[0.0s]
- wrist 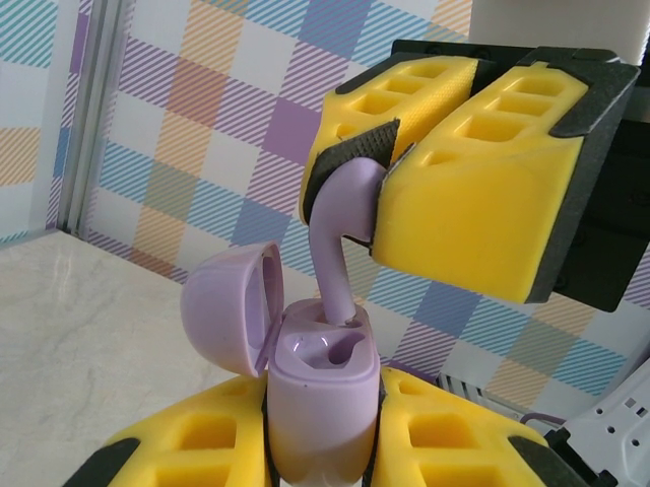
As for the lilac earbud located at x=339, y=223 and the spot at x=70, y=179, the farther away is the spot at x=70, y=179.
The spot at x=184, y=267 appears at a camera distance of 0.747m.
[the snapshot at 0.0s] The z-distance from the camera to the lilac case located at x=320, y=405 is 0.061m.
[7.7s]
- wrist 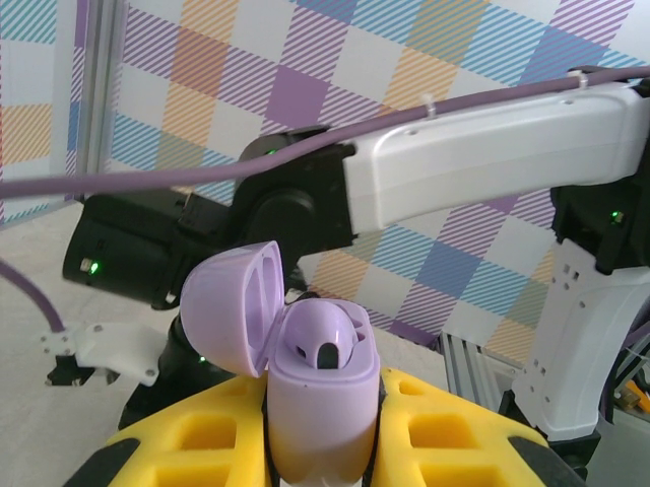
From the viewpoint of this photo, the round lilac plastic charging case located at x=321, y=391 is 0.061m away.
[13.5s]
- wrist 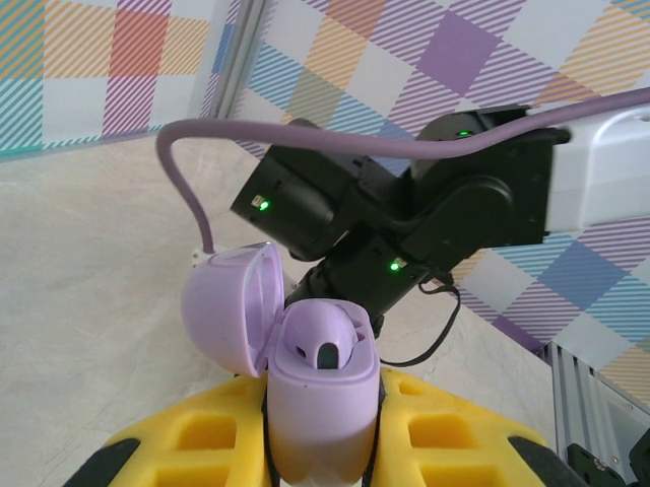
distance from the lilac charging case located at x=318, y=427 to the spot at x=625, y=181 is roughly 0.203m
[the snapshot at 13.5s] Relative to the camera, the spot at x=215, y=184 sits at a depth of 0.597m.
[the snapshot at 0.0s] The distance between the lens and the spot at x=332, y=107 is 0.093m.
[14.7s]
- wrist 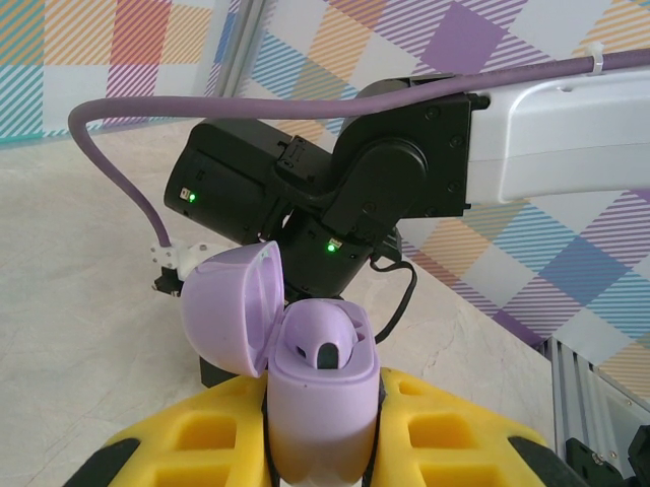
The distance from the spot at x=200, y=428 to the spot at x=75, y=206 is 0.440m.
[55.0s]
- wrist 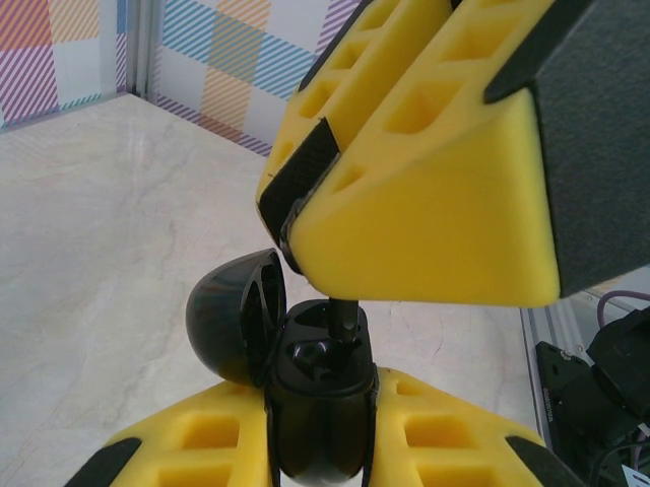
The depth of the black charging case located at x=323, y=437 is 0.068m.
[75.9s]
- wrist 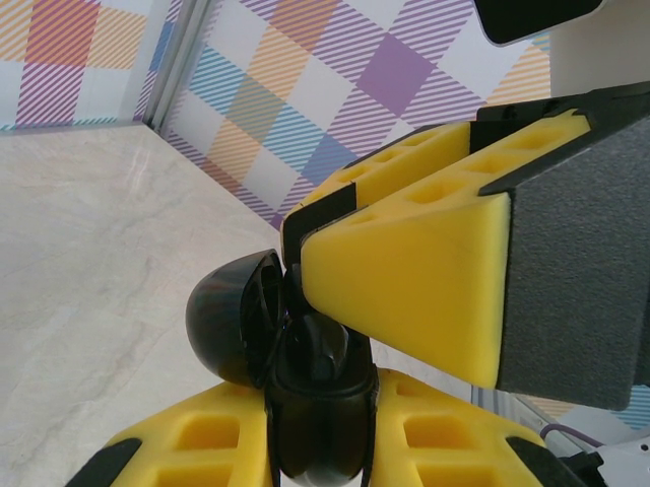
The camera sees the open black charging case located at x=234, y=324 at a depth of 0.069m.
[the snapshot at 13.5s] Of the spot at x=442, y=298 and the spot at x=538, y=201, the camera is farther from the spot at x=442, y=298.
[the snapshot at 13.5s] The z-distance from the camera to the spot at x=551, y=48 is 0.536m.
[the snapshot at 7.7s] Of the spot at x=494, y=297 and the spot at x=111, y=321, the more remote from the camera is the spot at x=494, y=297.
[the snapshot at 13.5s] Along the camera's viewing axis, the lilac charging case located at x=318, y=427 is 0.063m out.
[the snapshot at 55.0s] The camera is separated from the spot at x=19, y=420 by 0.270m.
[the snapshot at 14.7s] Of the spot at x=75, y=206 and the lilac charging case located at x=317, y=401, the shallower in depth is the lilac charging case located at x=317, y=401.
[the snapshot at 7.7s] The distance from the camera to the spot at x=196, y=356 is 0.256m.
